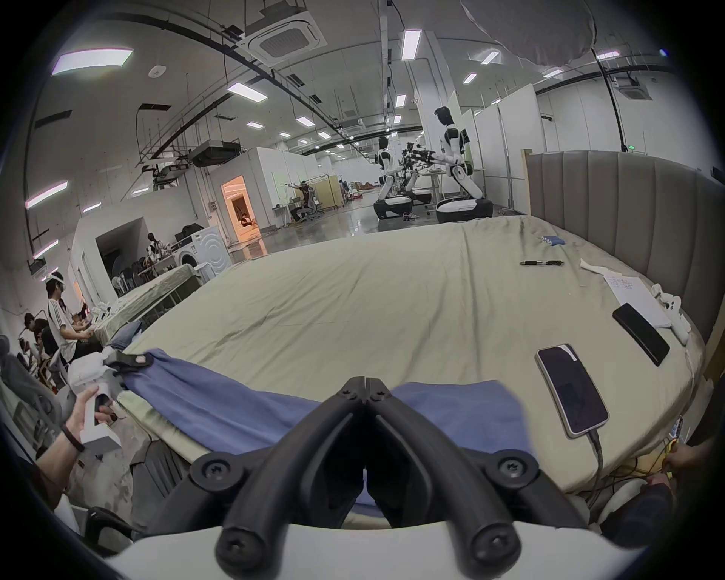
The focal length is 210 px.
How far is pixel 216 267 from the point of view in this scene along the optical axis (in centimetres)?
253.0

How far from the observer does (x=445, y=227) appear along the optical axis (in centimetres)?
98.1

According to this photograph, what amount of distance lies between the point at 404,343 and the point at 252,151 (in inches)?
321.42

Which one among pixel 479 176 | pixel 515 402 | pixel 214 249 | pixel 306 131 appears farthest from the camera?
pixel 306 131

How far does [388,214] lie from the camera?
12.522 ft

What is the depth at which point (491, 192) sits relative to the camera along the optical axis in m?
3.240

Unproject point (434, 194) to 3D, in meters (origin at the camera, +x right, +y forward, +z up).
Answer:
(1.668, 4.518, 2.230)

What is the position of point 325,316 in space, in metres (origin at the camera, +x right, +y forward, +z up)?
(-0.085, 0.489, -0.059)

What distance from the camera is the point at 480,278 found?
0.485 m

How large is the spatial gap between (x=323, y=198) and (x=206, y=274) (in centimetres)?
631.4

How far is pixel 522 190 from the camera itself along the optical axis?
7.493ft

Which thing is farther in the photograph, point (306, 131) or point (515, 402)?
point (306, 131)

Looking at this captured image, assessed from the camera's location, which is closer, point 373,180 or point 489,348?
point 489,348

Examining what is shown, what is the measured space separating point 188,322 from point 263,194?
23.967 feet

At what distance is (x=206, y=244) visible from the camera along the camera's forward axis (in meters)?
2.363

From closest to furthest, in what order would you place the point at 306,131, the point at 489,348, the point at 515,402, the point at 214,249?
1. the point at 515,402
2. the point at 489,348
3. the point at 214,249
4. the point at 306,131

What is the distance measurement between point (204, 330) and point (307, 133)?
9162 millimetres

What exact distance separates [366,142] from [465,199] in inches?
265.04

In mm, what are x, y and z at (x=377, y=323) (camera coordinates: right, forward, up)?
(29, 427, -65)

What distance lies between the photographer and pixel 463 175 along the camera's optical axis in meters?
2.171

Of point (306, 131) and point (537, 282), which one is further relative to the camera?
point (306, 131)

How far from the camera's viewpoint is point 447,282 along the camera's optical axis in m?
0.507

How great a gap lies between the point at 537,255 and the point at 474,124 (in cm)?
420.6
